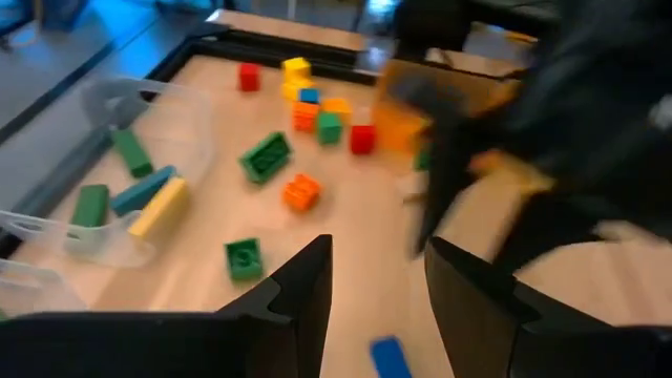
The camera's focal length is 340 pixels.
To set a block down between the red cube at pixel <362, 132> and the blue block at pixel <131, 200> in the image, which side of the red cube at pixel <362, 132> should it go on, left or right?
Left
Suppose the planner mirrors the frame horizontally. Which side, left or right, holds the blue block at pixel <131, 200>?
Right
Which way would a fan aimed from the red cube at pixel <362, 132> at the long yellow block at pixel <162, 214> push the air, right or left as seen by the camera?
Left
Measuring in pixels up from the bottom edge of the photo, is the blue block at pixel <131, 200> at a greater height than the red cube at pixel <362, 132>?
No
